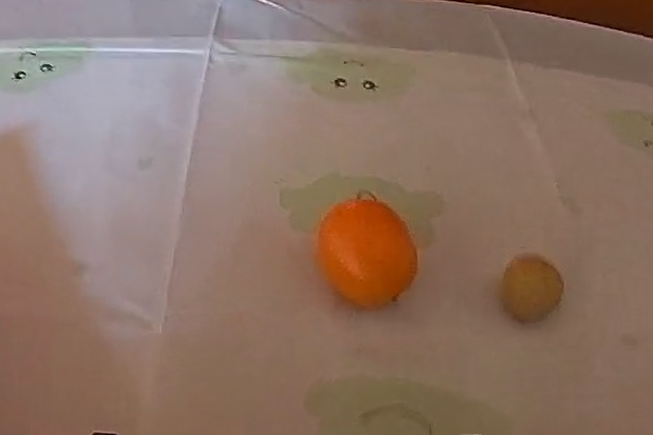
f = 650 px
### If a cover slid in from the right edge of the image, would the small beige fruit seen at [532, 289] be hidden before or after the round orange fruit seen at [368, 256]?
before

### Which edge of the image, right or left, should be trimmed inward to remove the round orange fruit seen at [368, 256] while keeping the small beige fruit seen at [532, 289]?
left

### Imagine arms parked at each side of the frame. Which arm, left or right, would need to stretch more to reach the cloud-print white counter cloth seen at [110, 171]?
right

